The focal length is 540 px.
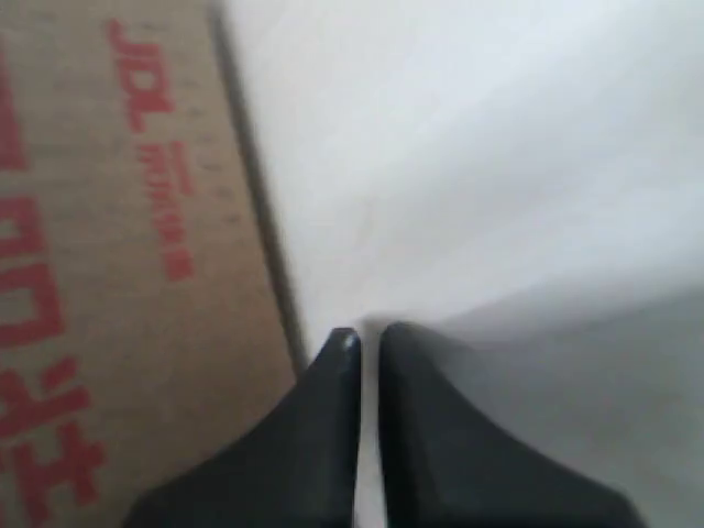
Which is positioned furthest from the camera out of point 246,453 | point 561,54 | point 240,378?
point 240,378

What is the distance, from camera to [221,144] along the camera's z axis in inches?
5.20

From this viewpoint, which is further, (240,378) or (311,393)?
(240,378)

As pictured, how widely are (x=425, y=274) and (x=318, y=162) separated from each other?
0.04m

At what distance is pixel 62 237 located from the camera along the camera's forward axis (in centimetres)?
10.0

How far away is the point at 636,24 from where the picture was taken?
8.6cm

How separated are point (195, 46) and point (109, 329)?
7.0 cm

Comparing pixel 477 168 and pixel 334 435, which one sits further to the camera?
pixel 477 168

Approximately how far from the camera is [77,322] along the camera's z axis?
0.10 m

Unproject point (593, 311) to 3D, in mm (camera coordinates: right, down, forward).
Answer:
(42, 12, 96)

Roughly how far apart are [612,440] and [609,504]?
4.9 centimetres

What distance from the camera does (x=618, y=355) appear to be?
9.4 cm

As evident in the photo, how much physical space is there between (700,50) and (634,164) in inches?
0.73

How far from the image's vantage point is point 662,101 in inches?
3.35

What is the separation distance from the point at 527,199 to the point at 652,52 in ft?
0.10

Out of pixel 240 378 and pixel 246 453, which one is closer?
pixel 246 453

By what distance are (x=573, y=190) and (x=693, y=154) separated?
0.02 metres

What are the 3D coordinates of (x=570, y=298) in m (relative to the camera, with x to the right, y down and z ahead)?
(0.039, 0.010, 0.098)

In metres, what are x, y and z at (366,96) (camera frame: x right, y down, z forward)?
(0.004, -0.032, 0.118)

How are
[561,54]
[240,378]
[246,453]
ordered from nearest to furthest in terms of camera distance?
[246,453]
[561,54]
[240,378]

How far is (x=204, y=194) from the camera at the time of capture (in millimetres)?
125

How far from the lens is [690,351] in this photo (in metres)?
0.09

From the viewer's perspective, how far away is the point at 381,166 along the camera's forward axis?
119mm
